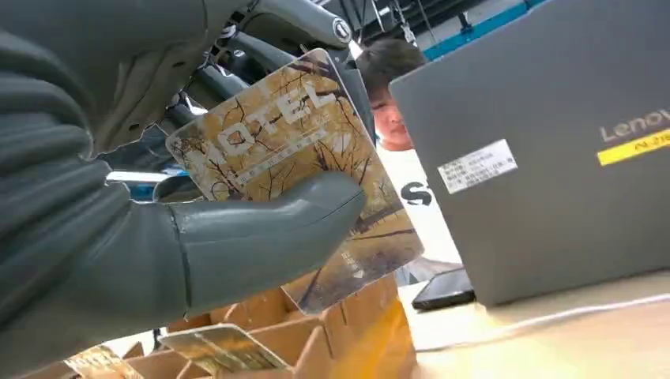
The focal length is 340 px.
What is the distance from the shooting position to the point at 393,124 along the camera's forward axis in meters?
0.796

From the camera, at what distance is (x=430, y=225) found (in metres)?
0.756

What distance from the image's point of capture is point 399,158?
859 mm

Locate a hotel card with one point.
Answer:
(296, 158)
